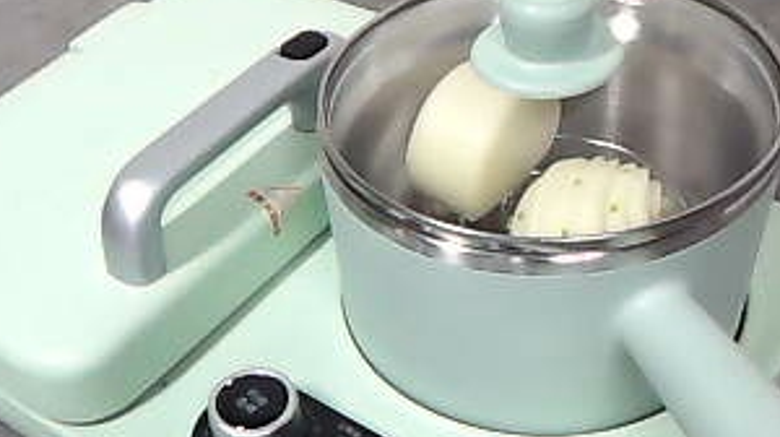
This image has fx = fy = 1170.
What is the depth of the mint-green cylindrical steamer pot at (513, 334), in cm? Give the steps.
True size: about 14.1 cm
Edges: (344, 302), (758, 240)
Size in the image = sqrt((758 - 344)^2 + (302 - 240)^2) = 419 px
Distance from the camera = focal length * true size / size in the image = 1170 * 14.1 / 419 = 39.4 cm
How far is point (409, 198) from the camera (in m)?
0.46
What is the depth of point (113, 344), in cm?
43.0
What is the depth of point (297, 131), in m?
0.48
